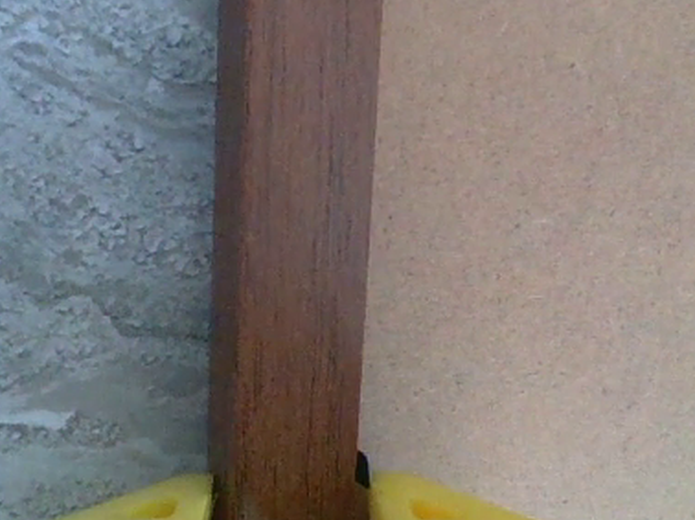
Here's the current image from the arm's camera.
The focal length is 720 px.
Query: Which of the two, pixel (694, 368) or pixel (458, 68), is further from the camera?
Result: Pixel (694, 368).
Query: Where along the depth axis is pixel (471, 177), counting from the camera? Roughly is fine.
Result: 10 centimetres.
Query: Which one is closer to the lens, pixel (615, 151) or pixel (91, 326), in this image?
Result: Pixel (91, 326).
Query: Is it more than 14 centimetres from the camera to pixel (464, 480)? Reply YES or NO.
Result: NO.
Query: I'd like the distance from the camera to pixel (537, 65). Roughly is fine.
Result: 10 centimetres.
